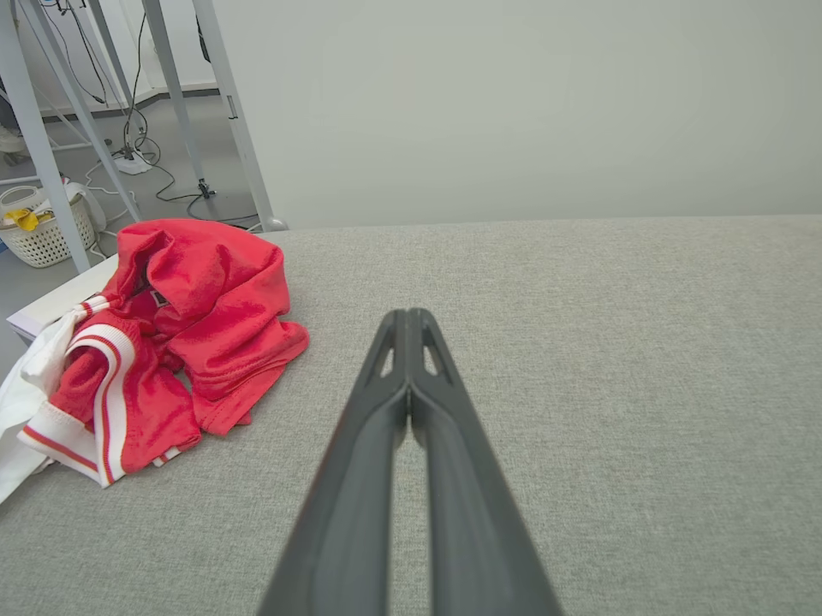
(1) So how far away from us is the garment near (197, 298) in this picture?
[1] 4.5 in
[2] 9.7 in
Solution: [2]
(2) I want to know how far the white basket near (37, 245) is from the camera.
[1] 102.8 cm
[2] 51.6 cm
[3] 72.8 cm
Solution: [1]
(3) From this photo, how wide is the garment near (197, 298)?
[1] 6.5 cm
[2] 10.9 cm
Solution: [2]
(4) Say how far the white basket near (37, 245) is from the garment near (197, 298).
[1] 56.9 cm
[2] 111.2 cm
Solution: [2]
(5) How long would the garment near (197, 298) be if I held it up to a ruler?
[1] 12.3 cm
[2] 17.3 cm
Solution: [2]
